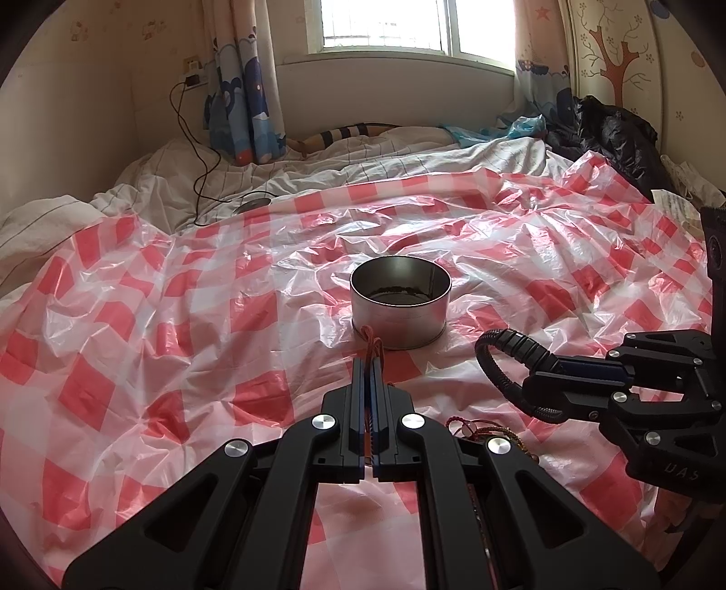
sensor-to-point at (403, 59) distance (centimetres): 83.2
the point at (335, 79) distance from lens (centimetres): 83.8
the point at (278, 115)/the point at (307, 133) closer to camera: point at (278, 115)
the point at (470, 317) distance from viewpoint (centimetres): 27.5
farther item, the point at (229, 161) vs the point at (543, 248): point at (229, 161)
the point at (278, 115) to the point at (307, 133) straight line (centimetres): 17.2
